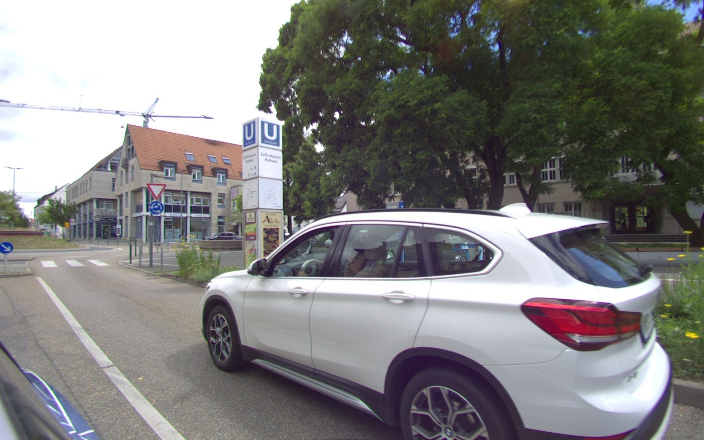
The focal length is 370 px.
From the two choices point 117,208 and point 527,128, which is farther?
point 117,208

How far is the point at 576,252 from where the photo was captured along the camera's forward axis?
292cm

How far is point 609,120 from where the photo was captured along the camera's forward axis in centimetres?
1054

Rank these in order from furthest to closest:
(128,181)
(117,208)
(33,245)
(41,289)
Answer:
(117,208) → (128,181) → (33,245) → (41,289)

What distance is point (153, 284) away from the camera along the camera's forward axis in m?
10.4

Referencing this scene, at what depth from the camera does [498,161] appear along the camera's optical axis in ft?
58.0

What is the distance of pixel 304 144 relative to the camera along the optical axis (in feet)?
70.1

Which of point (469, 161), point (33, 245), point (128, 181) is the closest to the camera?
point (469, 161)

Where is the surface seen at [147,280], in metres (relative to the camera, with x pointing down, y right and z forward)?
(1.86, -6.18, 11.33)

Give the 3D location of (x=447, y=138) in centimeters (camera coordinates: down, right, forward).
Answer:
(-242, 310, 1130)

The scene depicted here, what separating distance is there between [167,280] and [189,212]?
44700 mm

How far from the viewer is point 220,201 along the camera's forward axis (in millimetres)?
59869

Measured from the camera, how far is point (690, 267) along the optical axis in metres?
1.49

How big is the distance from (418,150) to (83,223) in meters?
73.3

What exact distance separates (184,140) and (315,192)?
48997 mm

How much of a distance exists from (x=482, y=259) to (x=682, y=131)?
1125 centimetres

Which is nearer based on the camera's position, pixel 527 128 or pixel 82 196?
pixel 527 128

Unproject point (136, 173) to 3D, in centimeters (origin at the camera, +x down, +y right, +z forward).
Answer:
(-595, -2837, 4933)

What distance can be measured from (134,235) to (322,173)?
4587 centimetres

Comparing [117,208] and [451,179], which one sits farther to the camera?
[117,208]

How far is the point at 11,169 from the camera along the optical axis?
4163cm

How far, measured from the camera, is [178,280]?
10.9 metres

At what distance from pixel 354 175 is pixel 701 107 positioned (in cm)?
1049
